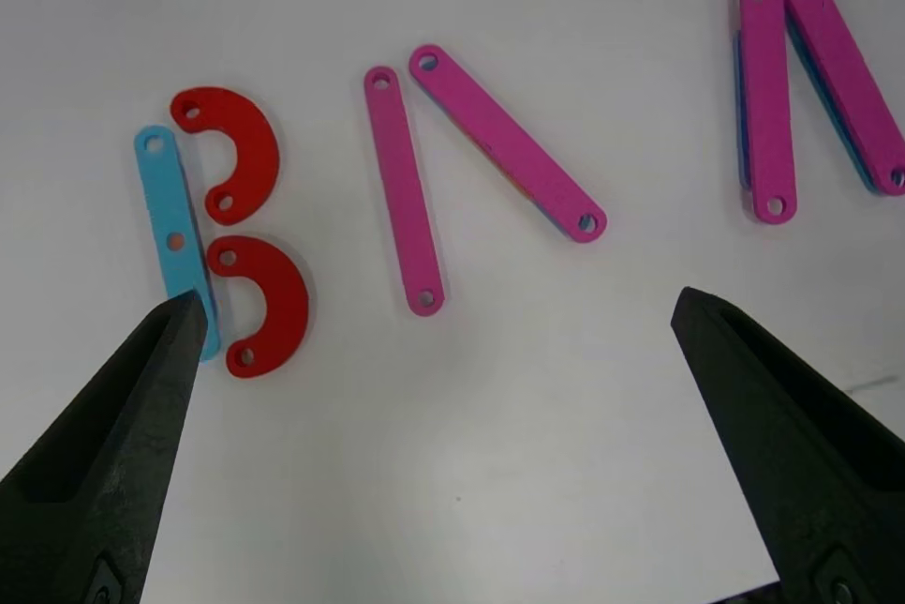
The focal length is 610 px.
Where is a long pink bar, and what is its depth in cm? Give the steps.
Position in the image: (858, 101)
Opposite edges: (833, 103), (875, 82)
Size in the image = sqrt((875 - 833)^2 + (103 - 82)^2) = 47 px
True size: about 2.3 cm
Distance = focal length * true size / size in the image = 610 * 2.3 / 47 = 29.9 cm
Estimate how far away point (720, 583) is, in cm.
28.9
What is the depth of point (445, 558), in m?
0.293
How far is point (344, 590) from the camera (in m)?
0.293
